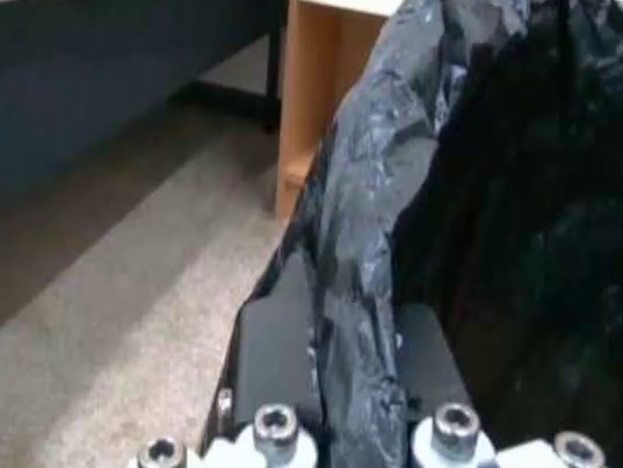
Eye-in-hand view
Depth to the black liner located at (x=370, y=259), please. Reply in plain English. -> Looks like 4.3 in.
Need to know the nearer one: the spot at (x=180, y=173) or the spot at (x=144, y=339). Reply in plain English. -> The spot at (x=144, y=339).
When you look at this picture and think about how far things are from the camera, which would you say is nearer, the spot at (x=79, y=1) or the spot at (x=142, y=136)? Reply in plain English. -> Going with the spot at (x=79, y=1).
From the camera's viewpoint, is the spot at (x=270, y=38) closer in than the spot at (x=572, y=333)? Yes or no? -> No.
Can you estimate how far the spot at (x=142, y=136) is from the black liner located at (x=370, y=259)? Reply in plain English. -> Close to 44.9 in.
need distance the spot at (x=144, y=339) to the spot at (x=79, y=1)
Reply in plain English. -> About 12.1 in.
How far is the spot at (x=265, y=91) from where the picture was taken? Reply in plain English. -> Maybe 52.8 in.
